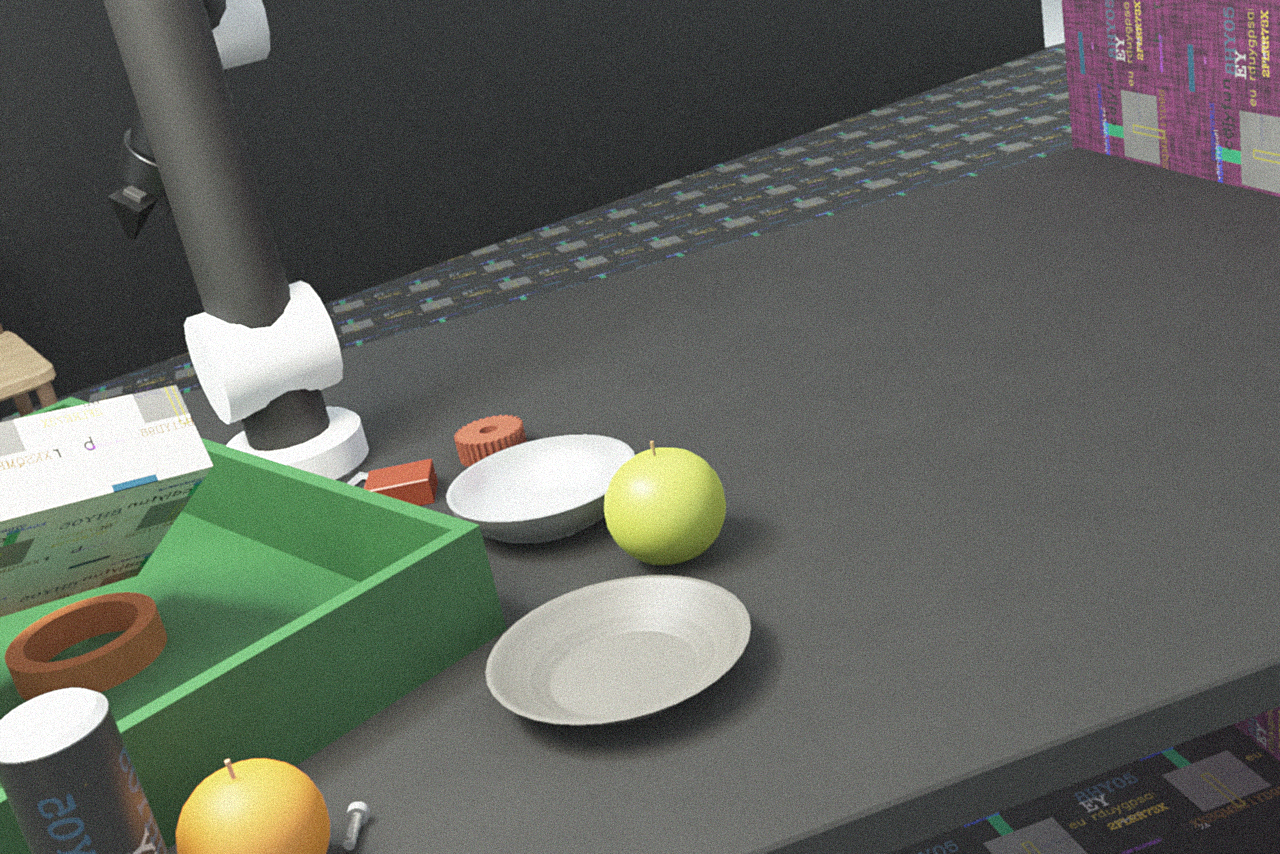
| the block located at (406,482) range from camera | 1095 mm |
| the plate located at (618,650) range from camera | 842 mm |
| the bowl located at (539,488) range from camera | 1070 mm |
